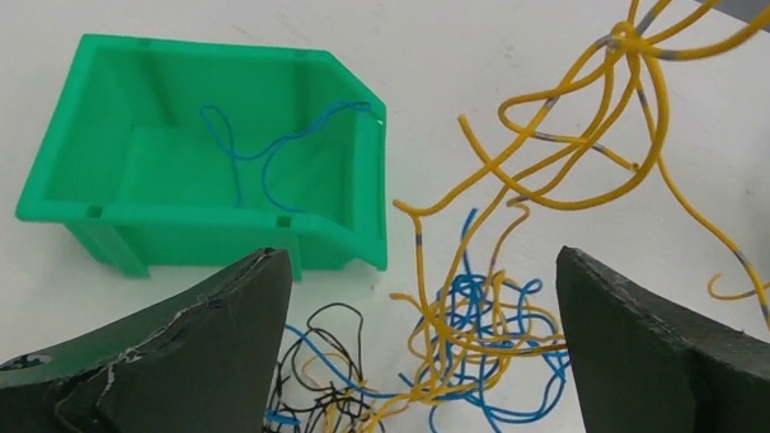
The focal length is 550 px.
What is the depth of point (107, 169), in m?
0.33
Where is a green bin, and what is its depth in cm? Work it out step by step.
Location: (73, 182)
Edges: (39, 149), (385, 175)
Size in pixels = √((385 − 39)² + (175 − 149)²) = 347 px
Actual size ≈ 18.5 cm
Distance from the camera = focal length × actual size / size in pixels = 550 × 18.5 / 347 = 29.3 cm
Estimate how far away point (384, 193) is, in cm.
34.6
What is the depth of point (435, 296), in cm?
35.1
